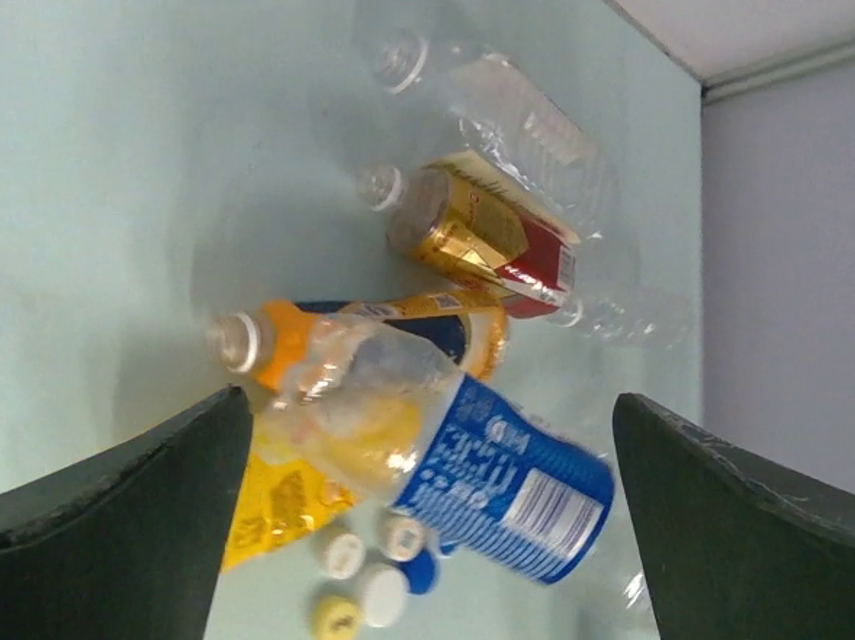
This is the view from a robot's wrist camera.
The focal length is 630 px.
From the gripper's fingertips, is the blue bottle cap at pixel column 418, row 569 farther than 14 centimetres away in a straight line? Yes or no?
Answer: Yes.
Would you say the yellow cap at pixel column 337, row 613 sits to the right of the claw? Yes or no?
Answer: No.
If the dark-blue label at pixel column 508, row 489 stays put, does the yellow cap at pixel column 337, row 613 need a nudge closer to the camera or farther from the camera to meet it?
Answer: Closer.
